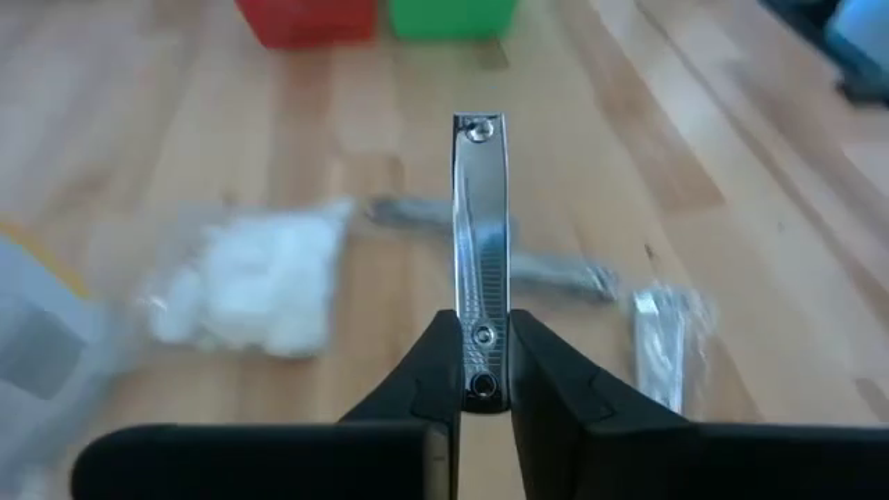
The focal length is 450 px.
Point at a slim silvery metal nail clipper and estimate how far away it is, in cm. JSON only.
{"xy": [479, 236], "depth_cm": 11.2}
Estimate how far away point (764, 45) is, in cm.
34.5
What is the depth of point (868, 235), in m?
0.231
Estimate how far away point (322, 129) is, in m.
0.296
